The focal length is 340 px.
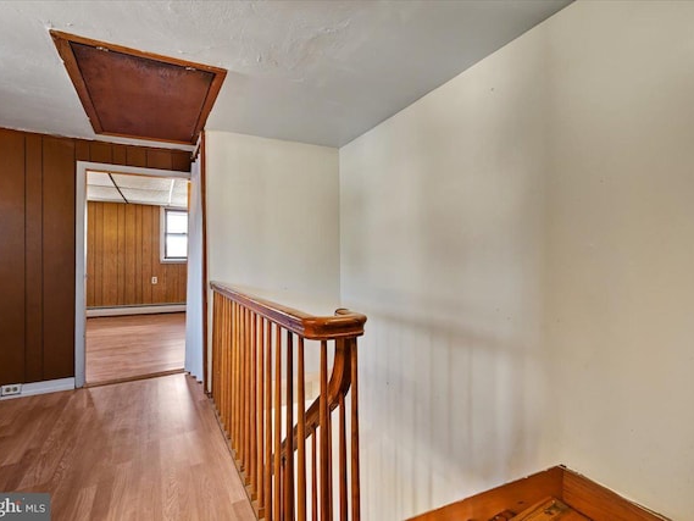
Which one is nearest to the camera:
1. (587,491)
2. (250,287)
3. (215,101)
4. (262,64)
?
(587,491)

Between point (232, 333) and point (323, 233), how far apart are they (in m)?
1.47

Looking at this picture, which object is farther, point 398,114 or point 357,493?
point 398,114

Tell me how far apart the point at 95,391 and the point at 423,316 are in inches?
108

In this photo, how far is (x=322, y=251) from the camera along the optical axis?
10.4ft

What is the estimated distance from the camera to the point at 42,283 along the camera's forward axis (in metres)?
2.90

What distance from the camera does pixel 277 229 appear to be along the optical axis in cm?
300

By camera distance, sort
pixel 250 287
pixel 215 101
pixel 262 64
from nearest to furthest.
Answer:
pixel 262 64 < pixel 215 101 < pixel 250 287

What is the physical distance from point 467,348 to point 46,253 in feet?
11.0

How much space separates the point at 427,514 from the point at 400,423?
0.92 m

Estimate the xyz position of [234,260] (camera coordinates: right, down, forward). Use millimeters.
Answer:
(-919, 1, 2852)

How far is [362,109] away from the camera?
7.76 feet

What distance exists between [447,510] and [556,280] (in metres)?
1.07

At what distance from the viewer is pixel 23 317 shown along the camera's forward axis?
112 inches

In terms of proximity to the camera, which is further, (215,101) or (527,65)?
(215,101)

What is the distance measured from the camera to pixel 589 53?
4.22 feet

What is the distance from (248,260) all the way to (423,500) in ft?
6.94

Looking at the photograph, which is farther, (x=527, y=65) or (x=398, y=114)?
(x=398, y=114)

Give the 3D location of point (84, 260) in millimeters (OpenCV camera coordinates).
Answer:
(-2275, 1, 3052)

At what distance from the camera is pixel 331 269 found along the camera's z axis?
3.20 meters

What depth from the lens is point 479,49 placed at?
5.35 ft

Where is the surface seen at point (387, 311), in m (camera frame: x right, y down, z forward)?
(0.30, 0.38, 2.56)

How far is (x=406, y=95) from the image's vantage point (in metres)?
2.15
